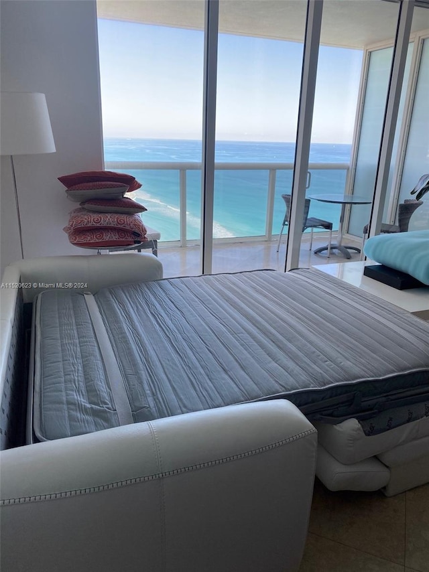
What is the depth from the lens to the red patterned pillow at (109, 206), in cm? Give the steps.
Edges: (80, 206), (144, 206)
Actual span parallel to the image plane ≈ 37.6 cm
Span in the image = 144 - 80 = 64 px
Focal length ≈ 430 px
Distance from the camera = focal length * actual span / span in the image = 430 * 37.6 / 64 = 252.6 cm
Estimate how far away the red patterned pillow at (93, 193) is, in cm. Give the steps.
Edges: (66, 194), (128, 187)
Actual span parallel to the image plane ≈ 36.3 cm
Span in the image = sqrt((128 - 66)^2 + (194 - 187)^2) = 62 px
Distance from the camera = focal length * actual span / span in the image = 430 * 36.3 / 62 = 251.8 cm
